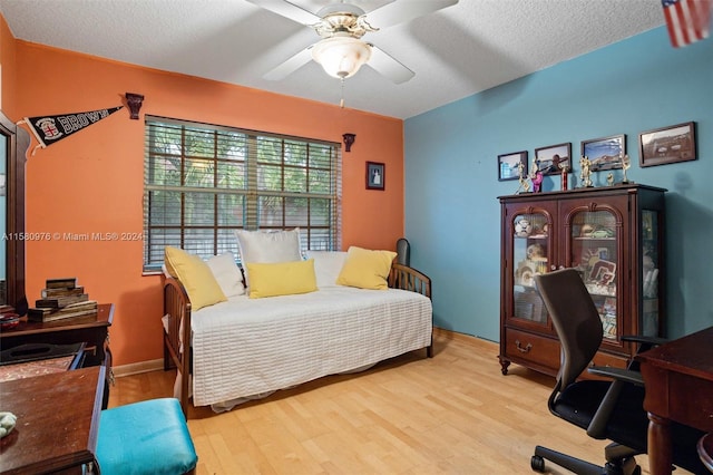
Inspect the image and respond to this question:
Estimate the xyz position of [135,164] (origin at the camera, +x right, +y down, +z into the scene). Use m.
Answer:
(-1.75, -0.58, 2.95)

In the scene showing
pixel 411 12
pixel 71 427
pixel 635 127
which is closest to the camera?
pixel 71 427

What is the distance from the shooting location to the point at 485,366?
10.2 feet

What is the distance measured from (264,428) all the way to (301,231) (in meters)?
2.03

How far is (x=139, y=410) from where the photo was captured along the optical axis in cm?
129

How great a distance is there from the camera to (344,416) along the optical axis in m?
2.27

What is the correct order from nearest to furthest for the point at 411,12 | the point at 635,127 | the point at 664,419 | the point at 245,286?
the point at 664,419 < the point at 411,12 < the point at 635,127 < the point at 245,286

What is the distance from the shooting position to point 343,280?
11.4ft

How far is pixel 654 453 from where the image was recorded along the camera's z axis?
116cm

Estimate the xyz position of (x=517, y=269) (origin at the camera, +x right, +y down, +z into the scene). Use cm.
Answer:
(126, 25, 291)

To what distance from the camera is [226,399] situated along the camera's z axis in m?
2.27

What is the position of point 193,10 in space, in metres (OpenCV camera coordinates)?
(-0.95, -1.32, 2.18)

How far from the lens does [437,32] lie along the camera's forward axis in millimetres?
2430

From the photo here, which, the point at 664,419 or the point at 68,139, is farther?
the point at 68,139

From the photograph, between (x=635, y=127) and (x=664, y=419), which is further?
(x=635, y=127)

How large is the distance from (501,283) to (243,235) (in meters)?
2.18

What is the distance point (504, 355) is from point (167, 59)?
345 cm

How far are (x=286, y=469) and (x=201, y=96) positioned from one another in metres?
2.89

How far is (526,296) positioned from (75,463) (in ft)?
9.40

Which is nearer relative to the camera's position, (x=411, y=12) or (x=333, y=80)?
(x=411, y=12)

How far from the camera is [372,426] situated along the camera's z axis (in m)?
2.14

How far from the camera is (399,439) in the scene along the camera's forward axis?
200 centimetres

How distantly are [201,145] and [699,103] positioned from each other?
11.8 feet
